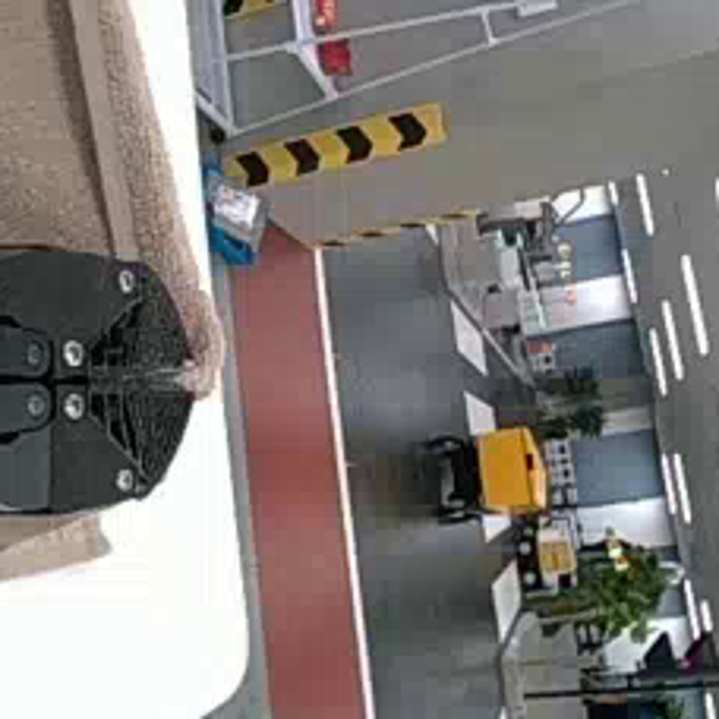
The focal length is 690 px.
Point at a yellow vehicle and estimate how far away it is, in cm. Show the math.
Location: (493, 471)
Edge pixels: (483, 436), (493, 511)
Apparent span = sqrt((493 - 483)**2 + (511 - 436)**2) = 76 px
Physical span ~ 51.2 cm
Distance from the camera = focal length * physical span / apparent span = 690 * 51.2 / 76 = 464.8 cm
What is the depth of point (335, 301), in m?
3.448
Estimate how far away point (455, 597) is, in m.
4.863
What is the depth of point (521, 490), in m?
4.613
